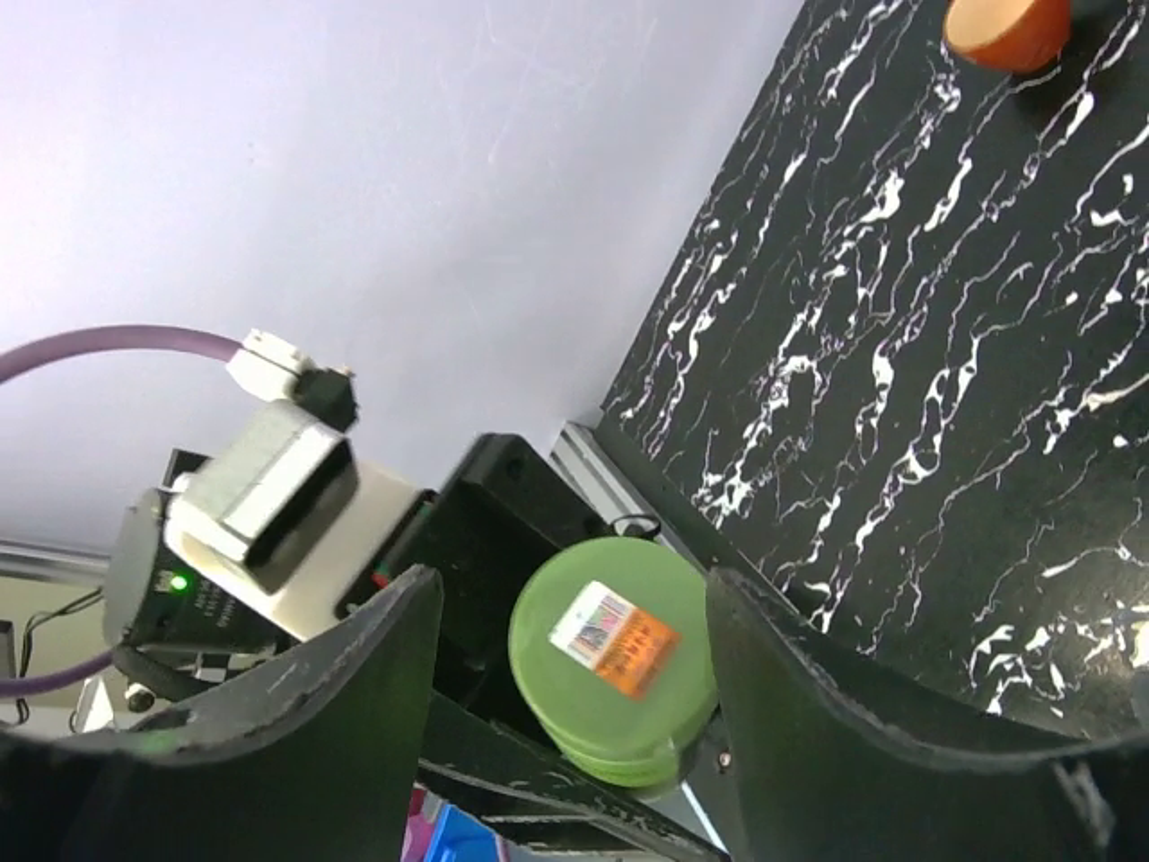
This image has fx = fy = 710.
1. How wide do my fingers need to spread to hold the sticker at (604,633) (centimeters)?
2.4
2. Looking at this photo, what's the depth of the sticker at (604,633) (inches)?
6.4
